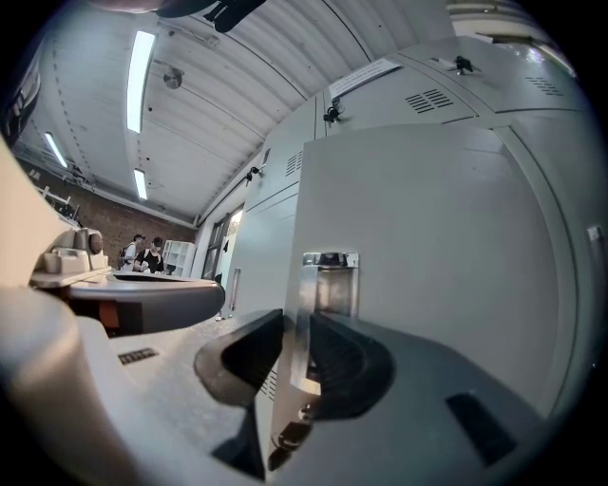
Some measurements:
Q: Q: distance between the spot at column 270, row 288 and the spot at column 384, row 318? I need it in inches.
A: 7.6 in
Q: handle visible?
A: yes
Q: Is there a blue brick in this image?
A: no
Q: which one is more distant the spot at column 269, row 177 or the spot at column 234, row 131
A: the spot at column 234, row 131
